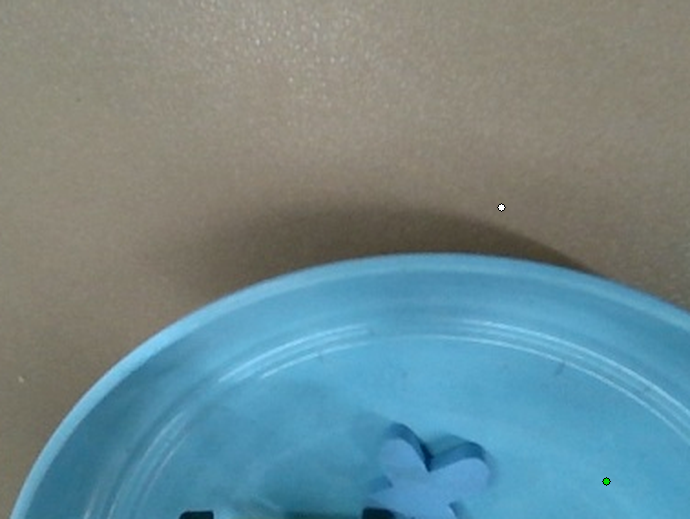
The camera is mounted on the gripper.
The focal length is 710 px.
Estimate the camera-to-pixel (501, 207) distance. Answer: 15.3 centimetres
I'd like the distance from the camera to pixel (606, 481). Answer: 15.5 centimetres
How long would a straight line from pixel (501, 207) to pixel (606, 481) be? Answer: 6.5 centimetres
